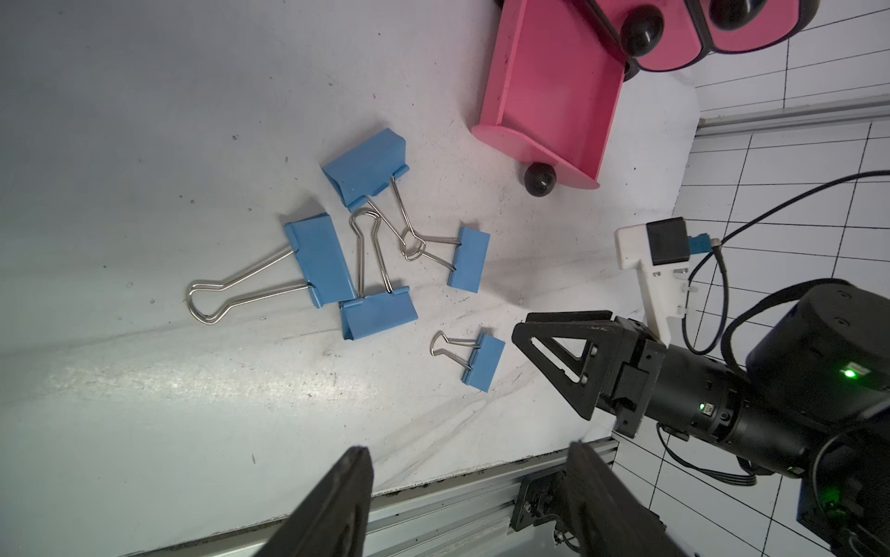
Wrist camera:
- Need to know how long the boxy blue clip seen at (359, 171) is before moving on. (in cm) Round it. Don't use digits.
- five centimetres
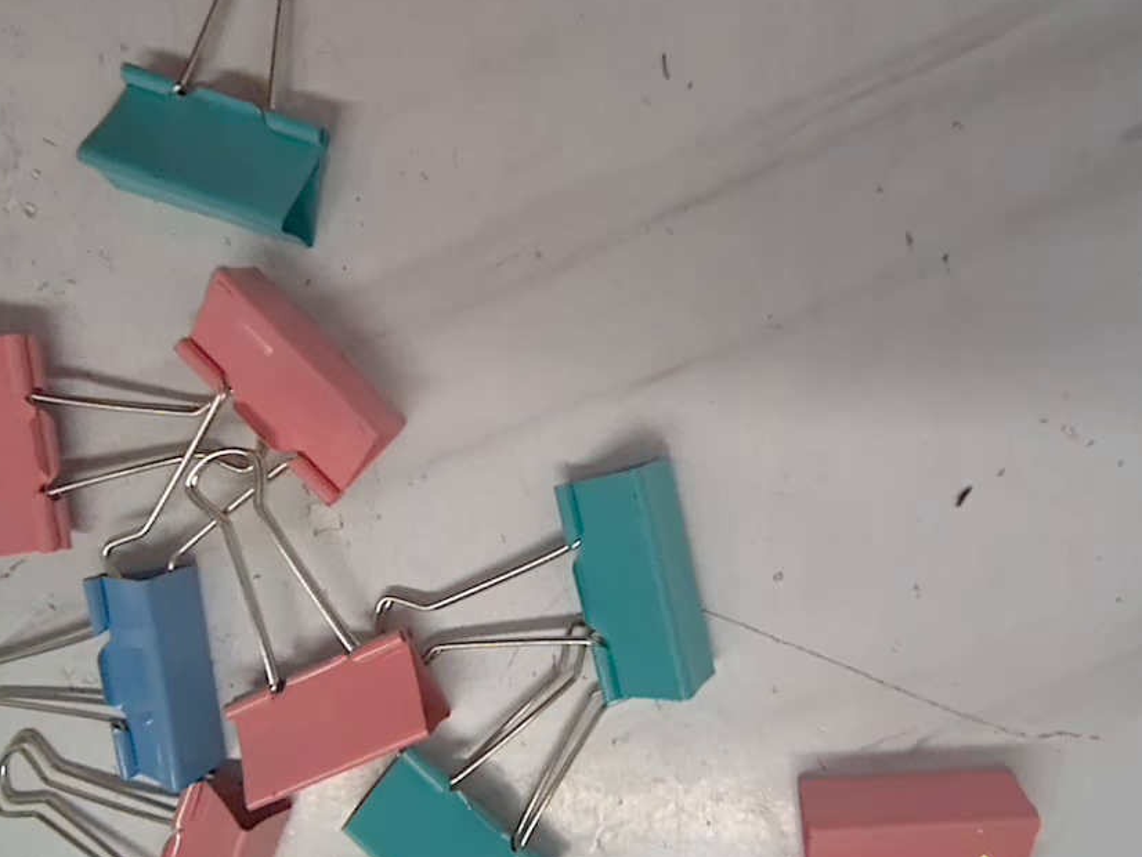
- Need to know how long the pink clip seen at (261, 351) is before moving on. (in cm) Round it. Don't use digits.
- five centimetres
